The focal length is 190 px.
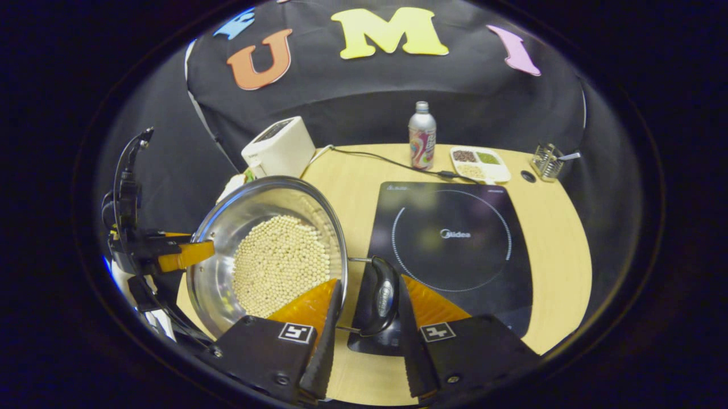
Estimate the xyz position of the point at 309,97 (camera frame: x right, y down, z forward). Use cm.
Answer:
(-20.7, -46.1, 53.9)

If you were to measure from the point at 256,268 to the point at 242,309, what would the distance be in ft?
0.27

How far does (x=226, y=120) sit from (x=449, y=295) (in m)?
1.05

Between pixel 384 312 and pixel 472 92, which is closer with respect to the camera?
pixel 384 312

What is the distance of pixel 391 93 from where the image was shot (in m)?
0.50

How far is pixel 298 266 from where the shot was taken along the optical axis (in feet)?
0.71

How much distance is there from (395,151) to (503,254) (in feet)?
1.45

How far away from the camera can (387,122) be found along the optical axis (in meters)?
0.60

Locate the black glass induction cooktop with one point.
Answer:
[454,244]

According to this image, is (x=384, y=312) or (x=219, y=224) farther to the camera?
(x=219, y=224)

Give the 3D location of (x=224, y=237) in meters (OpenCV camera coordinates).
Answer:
(-0.232, 0.055, 0.234)

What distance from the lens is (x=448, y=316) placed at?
0.08 m

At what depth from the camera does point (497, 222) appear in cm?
25.8

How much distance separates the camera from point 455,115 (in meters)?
0.51

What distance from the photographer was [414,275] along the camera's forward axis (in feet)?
0.79

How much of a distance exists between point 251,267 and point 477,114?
0.79m

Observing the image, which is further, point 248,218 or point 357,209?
point 357,209

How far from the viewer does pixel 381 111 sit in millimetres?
566
